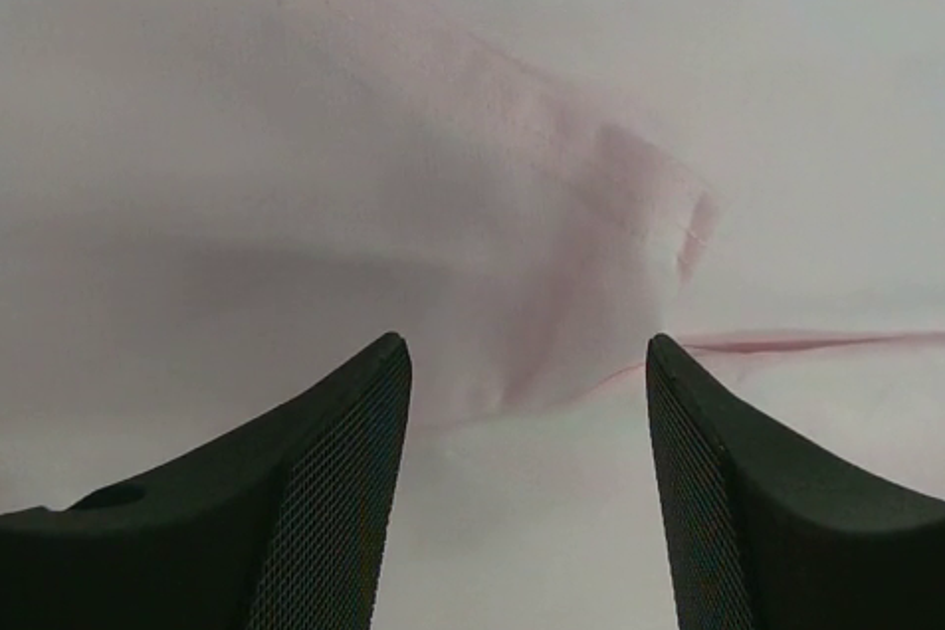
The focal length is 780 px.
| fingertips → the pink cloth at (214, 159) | 8 cm |
